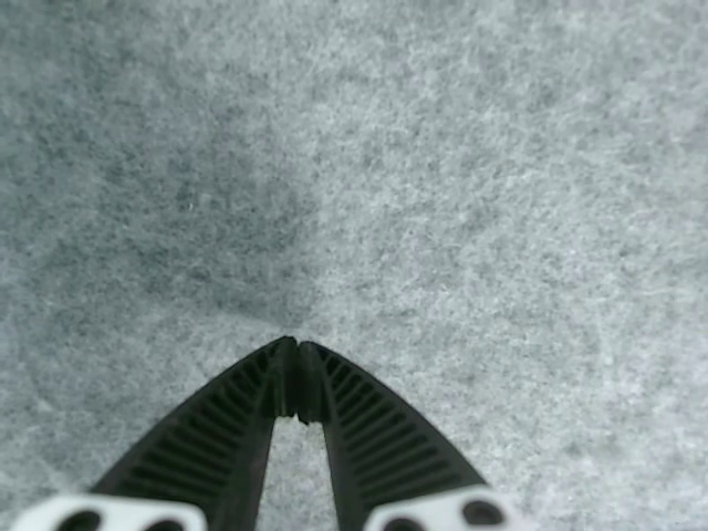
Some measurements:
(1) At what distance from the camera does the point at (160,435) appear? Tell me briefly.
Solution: In camera coordinates, the point at (160,435) has a depth of 8.9 centimetres.
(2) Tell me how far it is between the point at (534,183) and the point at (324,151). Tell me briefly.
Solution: Taking depth into account, the point at (534,183) and the point at (324,151) are 5.3 centimetres apart.
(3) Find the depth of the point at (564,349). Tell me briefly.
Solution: The camera sees the point at (564,349) at a depth of 13.4 centimetres.
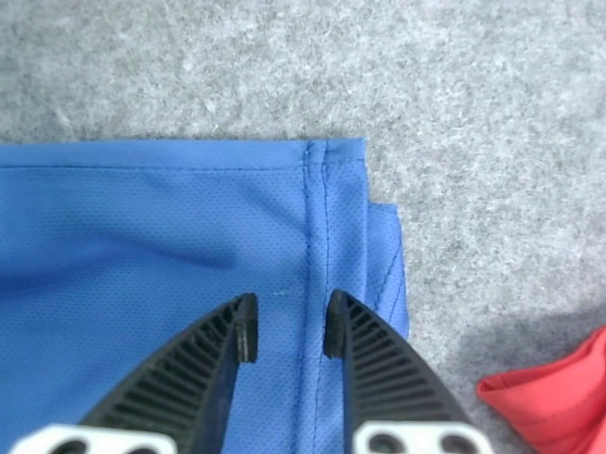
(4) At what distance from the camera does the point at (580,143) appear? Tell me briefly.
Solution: In camera coordinates, the point at (580,143) has a depth of 14.8 centimetres.
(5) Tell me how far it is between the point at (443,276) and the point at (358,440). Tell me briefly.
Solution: Taking depth into account, the point at (443,276) and the point at (358,440) are 8.7 centimetres apart.
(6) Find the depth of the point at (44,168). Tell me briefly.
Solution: The camera sees the point at (44,168) at a depth of 13.7 centimetres.
